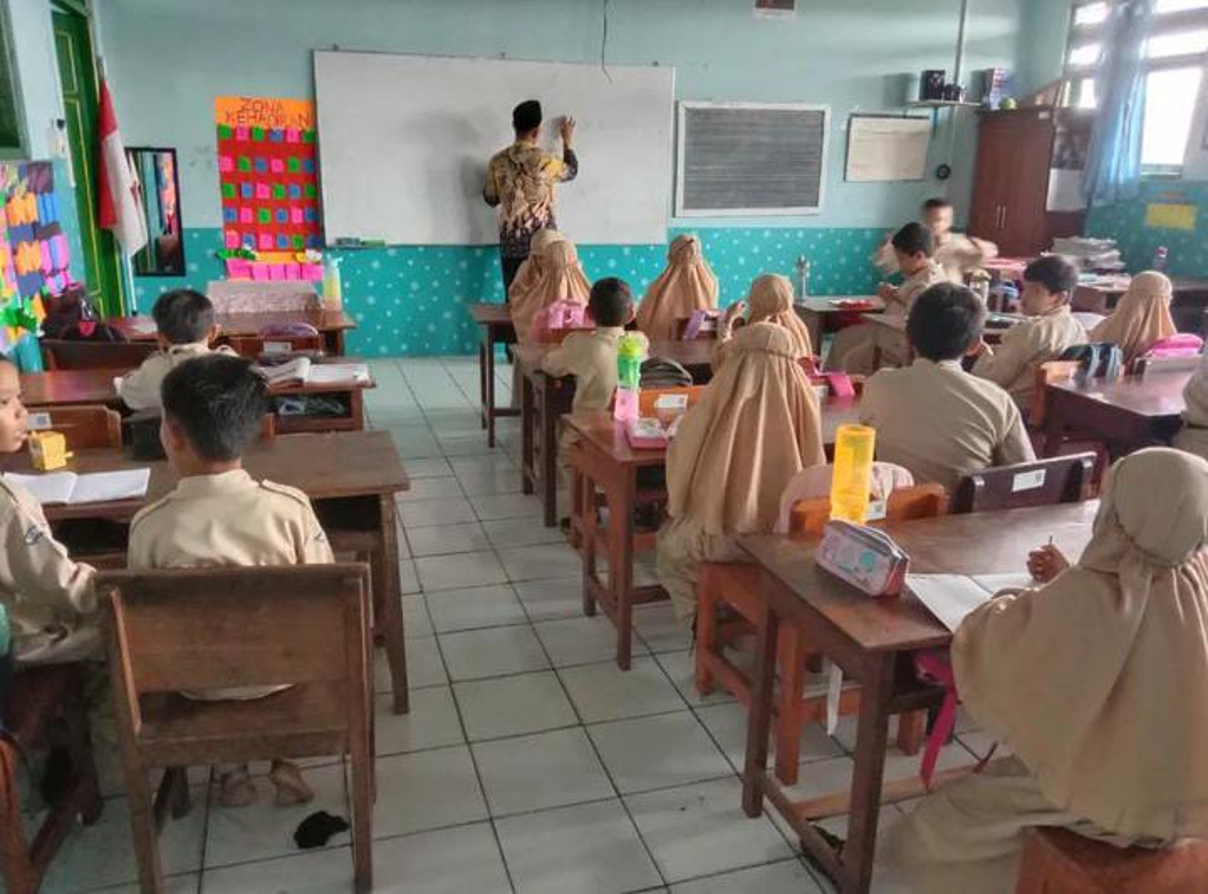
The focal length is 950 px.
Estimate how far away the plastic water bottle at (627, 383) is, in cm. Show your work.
Edges: (634, 333), (625, 424)
Real size: about 28.2 cm
Size in the image = sqrt((634 - 625)^2 + (424 - 333)^2) = 91 px
Distance from the camera = focal length * real size / size in the image = 950 * 28.2 / 91 = 294.4 cm
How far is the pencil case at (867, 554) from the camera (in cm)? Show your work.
Edges: (819, 541), (906, 575)
Real size: about 17.2 cm
Size in the image = sqrt((906 - 819)^2 + (575 - 541)^2) = 93 px
Distance from the camera = focal length * real size / size in the image = 950 * 17.2 / 93 = 175.7 cm
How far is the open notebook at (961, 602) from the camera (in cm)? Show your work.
Edges: (905, 586), (1034, 585)
Real size: about 23.9 cm
Size in the image = sqrt((1034 - 905)^2 + (586 - 585)^2) = 129 px
Distance from the camera = focal length * real size / size in the image = 950 * 23.9 / 129 = 176.0 cm
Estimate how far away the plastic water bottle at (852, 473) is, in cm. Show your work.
Edges: (856, 423), (848, 522)
Real size: about 21.5 cm
Size in the image = sqrt((856 - 848)^2 + (522 - 423)^2) = 99 px
Distance from the camera = focal length * real size / size in the image = 950 * 21.5 / 99 = 206.3 cm
